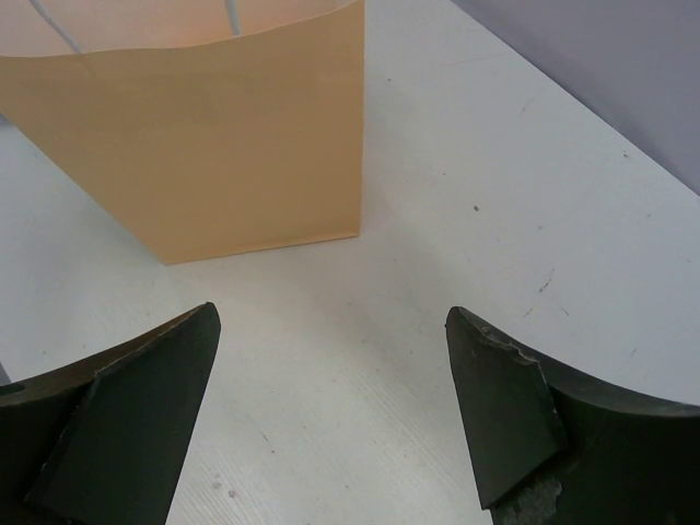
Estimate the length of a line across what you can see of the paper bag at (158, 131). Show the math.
Actual span: about 20.9 cm
Endpoints: (22, 131), (362, 131)
Apparent span = 362 - 22 = 340 px
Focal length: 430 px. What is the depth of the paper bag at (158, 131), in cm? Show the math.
Depth = focal length * actual span / apparent span = 430 * 20.9 / 340 = 26.4 cm
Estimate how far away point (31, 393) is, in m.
0.072
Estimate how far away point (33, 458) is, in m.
0.063
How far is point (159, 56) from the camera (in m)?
0.216
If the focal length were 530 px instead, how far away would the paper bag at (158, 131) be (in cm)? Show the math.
Depth = focal length * actual span / apparent span = 530 * 20.9 / 340 = 32.6 cm
